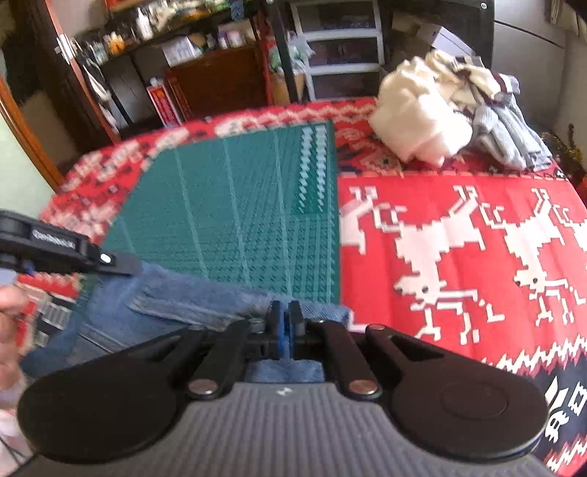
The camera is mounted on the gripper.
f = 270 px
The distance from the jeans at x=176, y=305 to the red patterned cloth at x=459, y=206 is 27.4 cm.
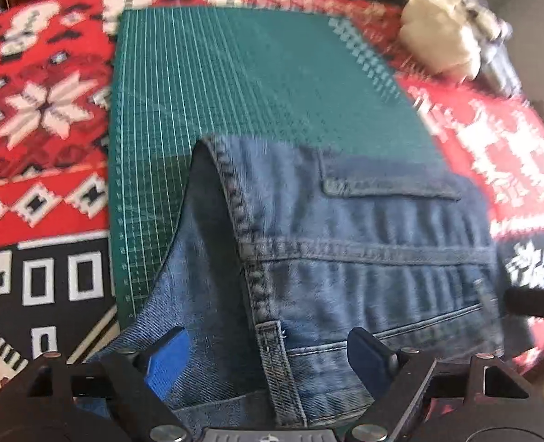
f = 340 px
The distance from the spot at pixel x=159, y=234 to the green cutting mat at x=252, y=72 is 18.7 cm.
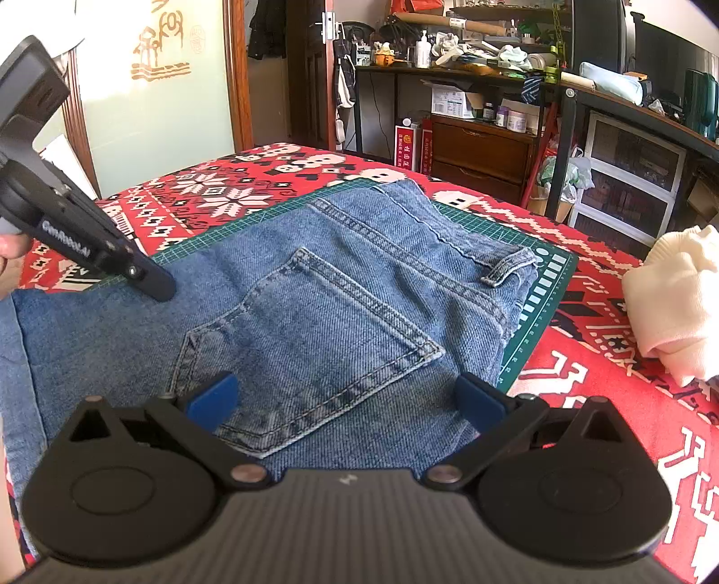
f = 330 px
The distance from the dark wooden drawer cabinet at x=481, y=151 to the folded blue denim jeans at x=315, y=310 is 136.3 cm.
